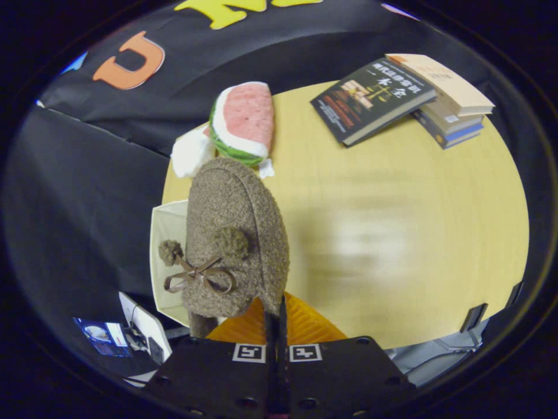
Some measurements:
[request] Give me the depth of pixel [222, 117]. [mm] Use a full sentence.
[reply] From the lens, pixel [222, 117] is about 371 mm away.
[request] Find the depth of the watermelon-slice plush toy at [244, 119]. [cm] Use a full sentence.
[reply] The distance from the camera to the watermelon-slice plush toy at [244, 119] is 37.1 cm.
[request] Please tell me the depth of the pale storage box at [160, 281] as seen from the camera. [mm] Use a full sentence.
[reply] Relative to the camera, the pale storage box at [160, 281] sits at a depth of 321 mm.
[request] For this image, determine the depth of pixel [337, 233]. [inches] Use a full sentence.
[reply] Along the camera's viewing axis, pixel [337, 233] is 13.4 in out.
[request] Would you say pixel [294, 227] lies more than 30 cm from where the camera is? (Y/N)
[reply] Y
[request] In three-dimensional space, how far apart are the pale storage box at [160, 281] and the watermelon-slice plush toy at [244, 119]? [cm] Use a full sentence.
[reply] A straight line from the pale storage box at [160, 281] to the watermelon-slice plush toy at [244, 119] would be 45.4 cm long.
